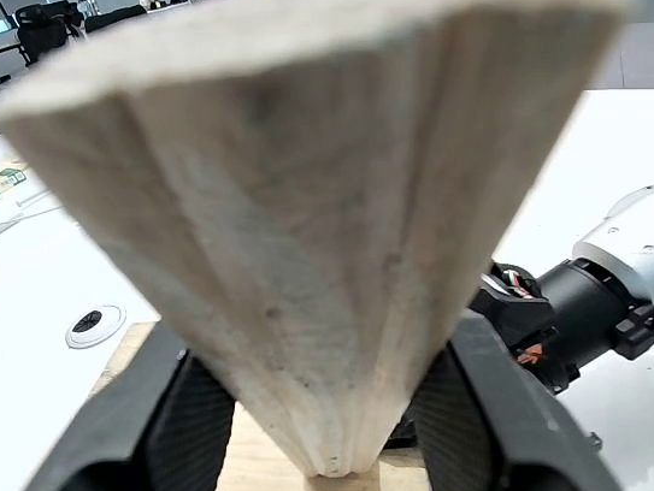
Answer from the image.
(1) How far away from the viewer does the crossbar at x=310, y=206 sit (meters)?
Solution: 0.039 m.
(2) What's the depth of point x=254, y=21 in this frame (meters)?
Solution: 0.038 m.
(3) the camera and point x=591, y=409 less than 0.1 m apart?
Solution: Nope.
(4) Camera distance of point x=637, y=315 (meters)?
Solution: 0.168 m.
